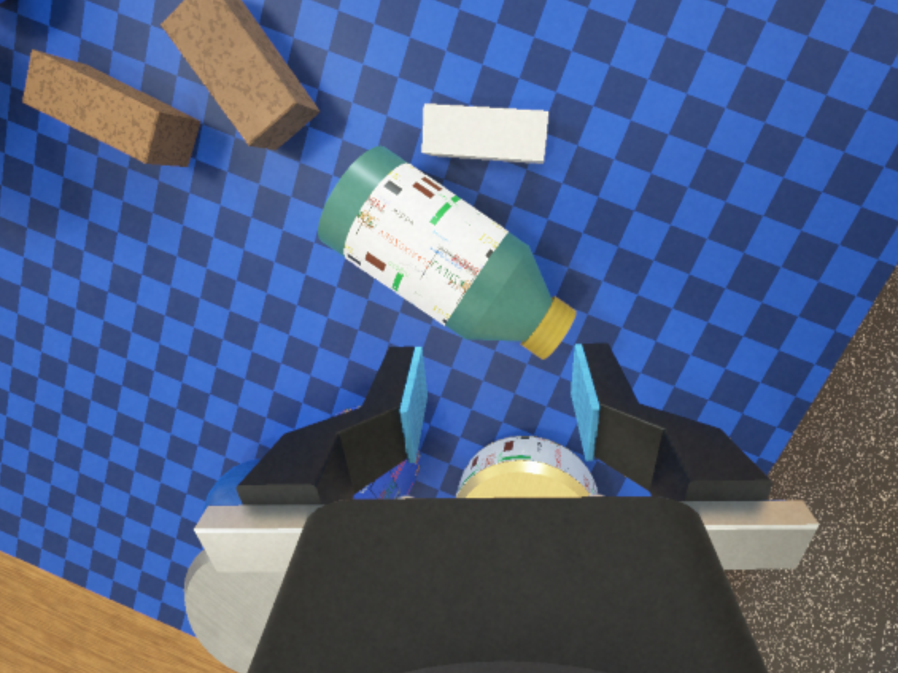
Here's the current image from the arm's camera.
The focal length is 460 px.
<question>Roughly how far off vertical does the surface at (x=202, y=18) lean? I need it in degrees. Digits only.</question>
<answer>90</answer>
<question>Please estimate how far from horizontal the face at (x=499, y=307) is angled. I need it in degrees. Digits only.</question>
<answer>31</answer>
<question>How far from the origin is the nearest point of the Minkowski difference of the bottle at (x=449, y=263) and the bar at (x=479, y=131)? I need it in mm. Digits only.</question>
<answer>8</answer>
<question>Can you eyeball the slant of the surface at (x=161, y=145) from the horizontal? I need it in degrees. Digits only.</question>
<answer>90</answer>
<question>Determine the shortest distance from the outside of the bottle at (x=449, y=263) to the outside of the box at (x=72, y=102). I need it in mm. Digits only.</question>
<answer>105</answer>
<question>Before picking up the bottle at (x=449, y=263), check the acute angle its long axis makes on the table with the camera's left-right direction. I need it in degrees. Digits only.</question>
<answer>32</answer>
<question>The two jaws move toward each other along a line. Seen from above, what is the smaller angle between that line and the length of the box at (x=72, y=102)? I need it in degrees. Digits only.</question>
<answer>27</answer>
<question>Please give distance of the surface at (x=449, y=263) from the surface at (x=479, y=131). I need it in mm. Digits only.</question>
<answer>70</answer>
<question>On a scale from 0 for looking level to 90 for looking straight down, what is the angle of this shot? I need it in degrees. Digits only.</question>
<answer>69</answer>
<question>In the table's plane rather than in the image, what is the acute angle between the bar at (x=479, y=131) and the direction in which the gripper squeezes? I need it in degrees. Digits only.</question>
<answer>6</answer>
